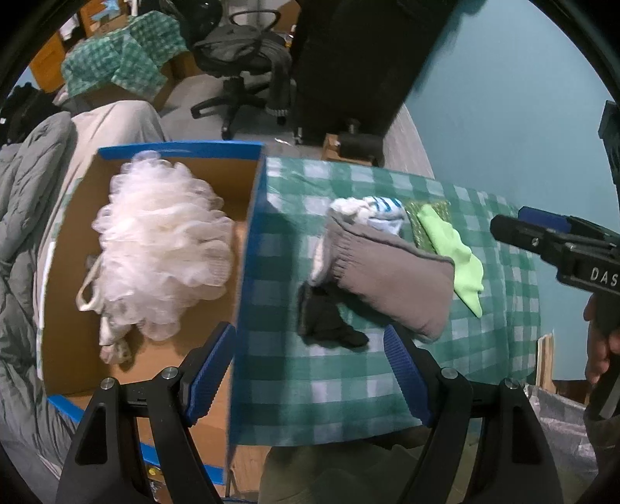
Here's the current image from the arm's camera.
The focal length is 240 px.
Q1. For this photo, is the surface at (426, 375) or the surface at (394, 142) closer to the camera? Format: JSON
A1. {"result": "surface at (426, 375)"}

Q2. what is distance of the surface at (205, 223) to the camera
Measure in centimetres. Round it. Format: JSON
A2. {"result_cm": 20}

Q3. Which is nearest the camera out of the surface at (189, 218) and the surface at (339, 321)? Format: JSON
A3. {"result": "surface at (189, 218)"}

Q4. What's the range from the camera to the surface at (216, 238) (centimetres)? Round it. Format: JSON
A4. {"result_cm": 21}

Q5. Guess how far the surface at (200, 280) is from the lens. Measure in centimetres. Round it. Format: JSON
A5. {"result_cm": 20}

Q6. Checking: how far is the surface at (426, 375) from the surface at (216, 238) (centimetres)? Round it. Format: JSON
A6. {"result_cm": 20}

